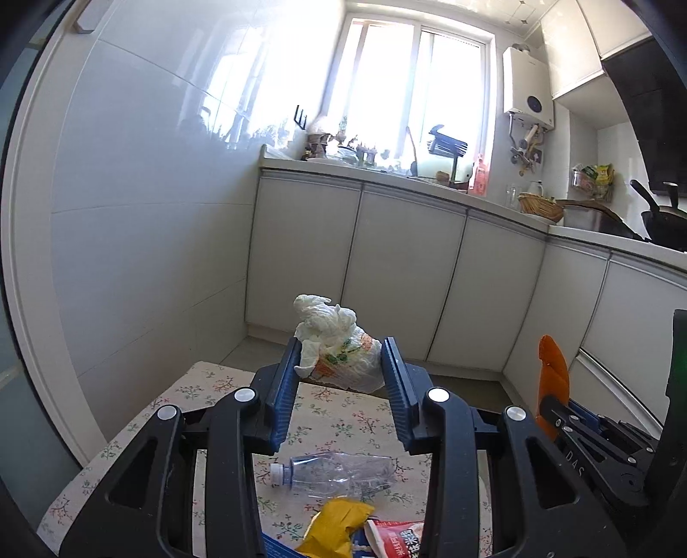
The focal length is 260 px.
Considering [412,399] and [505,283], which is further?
[505,283]

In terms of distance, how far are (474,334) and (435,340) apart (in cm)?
17.4

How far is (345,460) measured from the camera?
31.9 centimetres

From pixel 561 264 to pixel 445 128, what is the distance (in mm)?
922

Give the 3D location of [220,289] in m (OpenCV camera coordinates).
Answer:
(-0.421, 0.028, 0.845)

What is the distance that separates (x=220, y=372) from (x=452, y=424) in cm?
54.2

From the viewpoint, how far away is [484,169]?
132.4 cm

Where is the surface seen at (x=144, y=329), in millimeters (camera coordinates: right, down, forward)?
(-464, 112, 483)

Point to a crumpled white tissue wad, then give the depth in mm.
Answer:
[339,344], 113 mm

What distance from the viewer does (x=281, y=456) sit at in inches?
13.11

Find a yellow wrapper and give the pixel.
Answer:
[339,524]

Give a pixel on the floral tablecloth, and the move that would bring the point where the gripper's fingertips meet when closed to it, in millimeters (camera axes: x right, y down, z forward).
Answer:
(206, 386), offset (-269, 174, 313)

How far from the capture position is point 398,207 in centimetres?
90.2

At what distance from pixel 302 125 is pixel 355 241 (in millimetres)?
762

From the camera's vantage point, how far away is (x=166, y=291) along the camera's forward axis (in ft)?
1.822

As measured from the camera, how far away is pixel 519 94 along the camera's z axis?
1000 millimetres

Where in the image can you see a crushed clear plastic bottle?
[335, 472]

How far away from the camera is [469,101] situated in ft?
4.256

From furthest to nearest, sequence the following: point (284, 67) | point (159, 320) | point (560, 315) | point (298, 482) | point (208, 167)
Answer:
point (284, 67), point (560, 315), point (208, 167), point (159, 320), point (298, 482)

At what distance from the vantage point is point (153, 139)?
1.247 feet

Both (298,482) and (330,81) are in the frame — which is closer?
(298,482)
